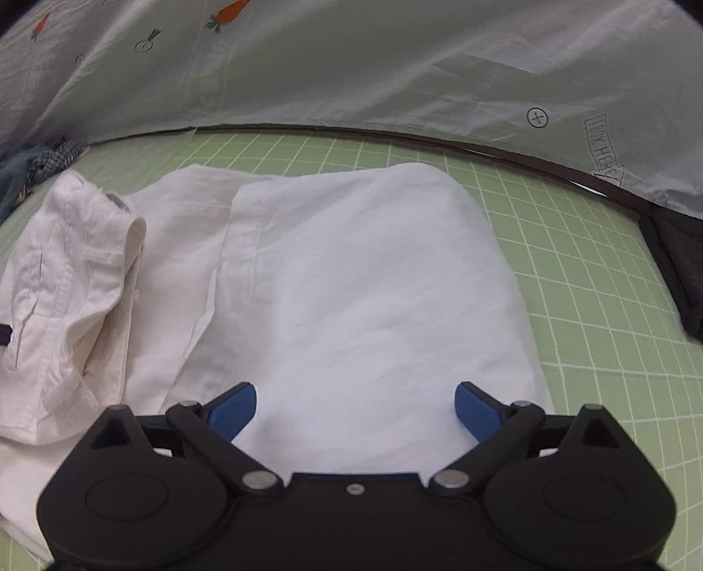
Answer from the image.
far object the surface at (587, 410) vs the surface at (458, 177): the surface at (458, 177)
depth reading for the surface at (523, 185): 38cm
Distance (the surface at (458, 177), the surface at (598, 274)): 20cm
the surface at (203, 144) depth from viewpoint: 40cm
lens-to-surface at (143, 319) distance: 21cm
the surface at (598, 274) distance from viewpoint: 29cm
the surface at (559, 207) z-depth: 36cm
